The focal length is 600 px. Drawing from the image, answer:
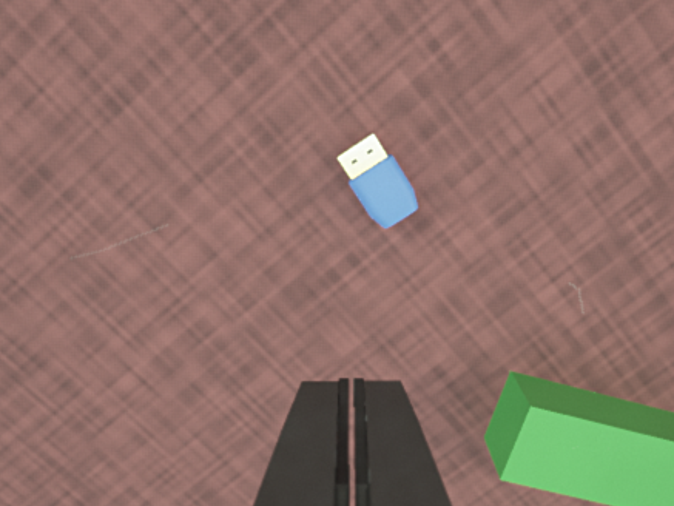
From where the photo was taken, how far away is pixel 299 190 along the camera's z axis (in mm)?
213

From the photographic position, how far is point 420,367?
231 mm

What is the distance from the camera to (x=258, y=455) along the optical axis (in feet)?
0.794

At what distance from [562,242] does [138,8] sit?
163 millimetres

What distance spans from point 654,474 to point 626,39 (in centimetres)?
15.3

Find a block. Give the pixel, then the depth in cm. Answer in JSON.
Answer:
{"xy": [596, 446], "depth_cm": 20.8}

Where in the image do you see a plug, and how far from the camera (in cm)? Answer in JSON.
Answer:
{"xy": [378, 182], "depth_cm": 20.3}

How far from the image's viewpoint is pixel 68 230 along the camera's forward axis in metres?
0.218

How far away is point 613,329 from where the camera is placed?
22.5cm

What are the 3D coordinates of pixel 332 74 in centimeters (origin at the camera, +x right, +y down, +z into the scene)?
(-0.1, -5.9, 20.2)

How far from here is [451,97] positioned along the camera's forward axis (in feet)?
0.668

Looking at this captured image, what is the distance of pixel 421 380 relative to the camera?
0.762 feet

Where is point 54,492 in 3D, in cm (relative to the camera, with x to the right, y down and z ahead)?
(-11.4, 9.8, 24.8)

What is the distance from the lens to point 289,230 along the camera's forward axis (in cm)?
21.7
